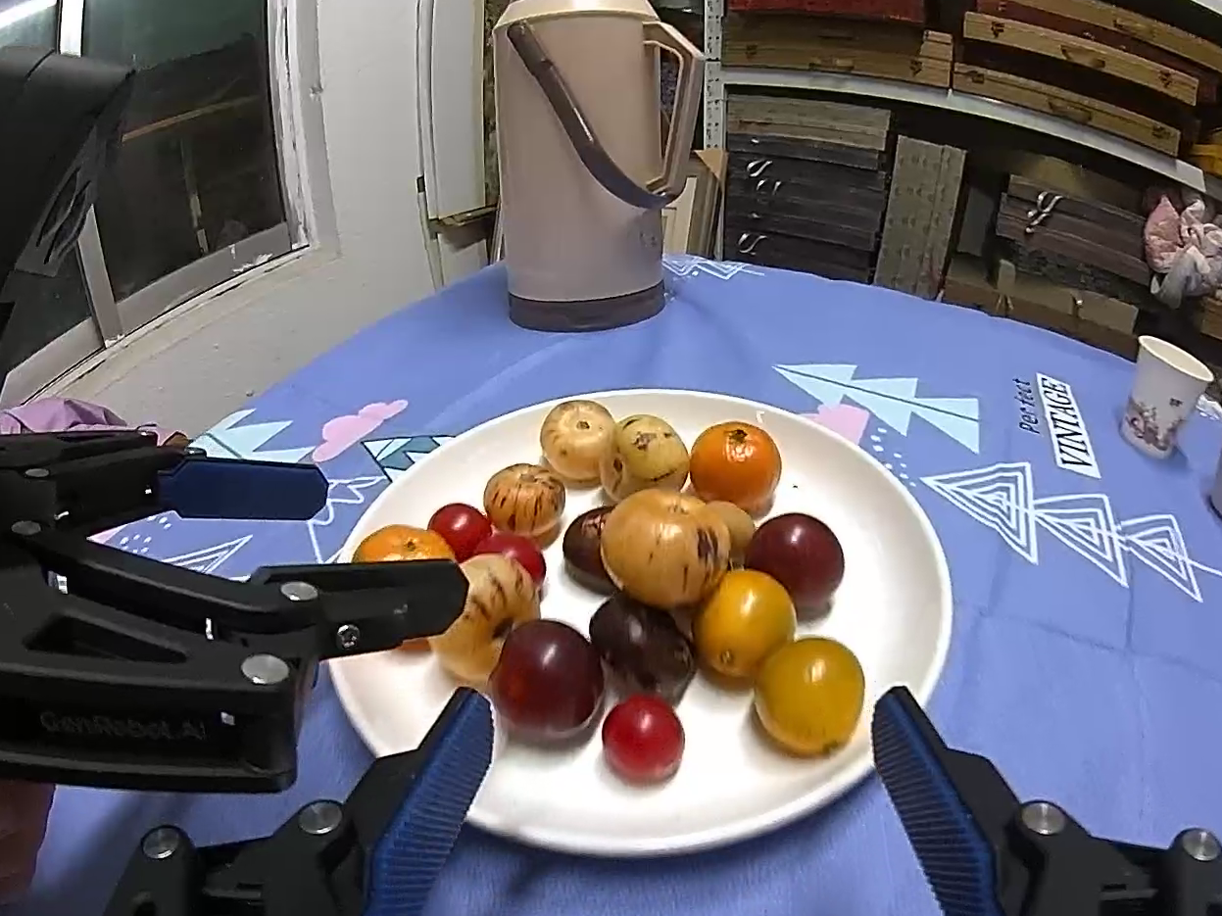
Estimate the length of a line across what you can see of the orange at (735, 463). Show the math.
True size ~ 4.4 cm
Endpoints: (691, 452), (780, 475)
Apparent size = sqrt((780 - 691)**2 + (475 - 452)**2) = 92 px
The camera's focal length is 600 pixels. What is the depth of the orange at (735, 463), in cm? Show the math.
Distance from the camera = focal length * true size / apparent size = 600 * 4.4 / 92 = 28.7 cm
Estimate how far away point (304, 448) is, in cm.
37.4
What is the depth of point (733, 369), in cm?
44.8
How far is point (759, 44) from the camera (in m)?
1.017
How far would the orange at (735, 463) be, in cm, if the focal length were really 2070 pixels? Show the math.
Distance from the camera = focal length * true size / apparent size = 2070 * 4.4 / 92 = 99.0 cm
